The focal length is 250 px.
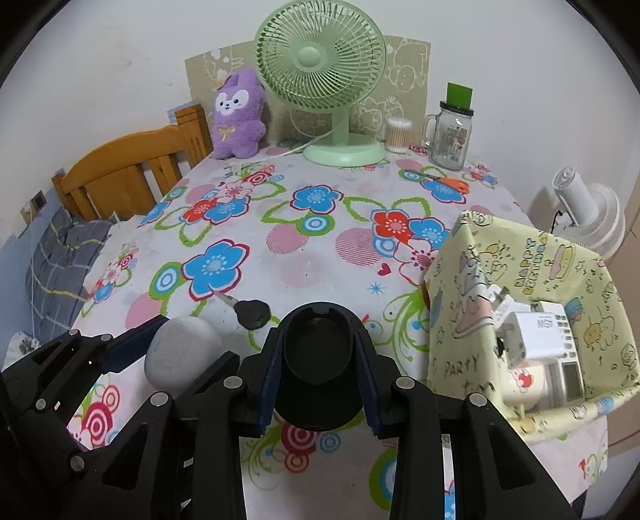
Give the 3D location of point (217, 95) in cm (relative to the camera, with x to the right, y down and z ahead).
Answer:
(-23.4, -41.7, 42.6)

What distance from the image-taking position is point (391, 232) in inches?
11.63

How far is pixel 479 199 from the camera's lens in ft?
1.158

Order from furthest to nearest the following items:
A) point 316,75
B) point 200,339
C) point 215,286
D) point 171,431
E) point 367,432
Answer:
point 316,75 → point 215,286 → point 367,432 → point 200,339 → point 171,431

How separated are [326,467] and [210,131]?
0.731 m

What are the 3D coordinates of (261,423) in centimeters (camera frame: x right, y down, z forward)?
(-1.8, 4.7, 6.6)

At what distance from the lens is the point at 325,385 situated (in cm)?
10.5

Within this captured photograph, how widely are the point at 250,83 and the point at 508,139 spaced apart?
0.665 meters

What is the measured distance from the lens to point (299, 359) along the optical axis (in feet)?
0.377

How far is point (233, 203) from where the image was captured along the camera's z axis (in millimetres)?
364

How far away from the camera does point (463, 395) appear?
98mm

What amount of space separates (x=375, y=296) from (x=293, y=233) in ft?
0.428

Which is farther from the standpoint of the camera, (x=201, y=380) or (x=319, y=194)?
(x=319, y=194)

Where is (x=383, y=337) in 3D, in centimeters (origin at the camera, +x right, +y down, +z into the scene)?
(5.6, 5.5, 20.4)

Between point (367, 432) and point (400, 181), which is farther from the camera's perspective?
point (400, 181)

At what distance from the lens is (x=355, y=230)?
0.300 m

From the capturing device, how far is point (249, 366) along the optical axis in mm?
89

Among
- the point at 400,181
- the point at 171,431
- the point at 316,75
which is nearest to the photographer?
the point at 171,431

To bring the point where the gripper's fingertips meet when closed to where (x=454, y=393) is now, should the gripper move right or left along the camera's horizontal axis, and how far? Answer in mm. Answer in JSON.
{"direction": "right", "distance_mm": 73}

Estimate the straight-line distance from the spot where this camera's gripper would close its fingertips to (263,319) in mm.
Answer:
104

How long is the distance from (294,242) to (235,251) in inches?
2.87

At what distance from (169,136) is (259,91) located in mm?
297

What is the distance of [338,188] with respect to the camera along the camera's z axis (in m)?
0.374

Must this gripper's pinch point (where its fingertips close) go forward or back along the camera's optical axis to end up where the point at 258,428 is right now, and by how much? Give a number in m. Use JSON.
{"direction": "back", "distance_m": 0.065}

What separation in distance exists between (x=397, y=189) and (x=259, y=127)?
330 millimetres

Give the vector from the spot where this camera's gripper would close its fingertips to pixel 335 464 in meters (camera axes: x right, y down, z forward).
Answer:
(0.011, 0.098, 0.008)
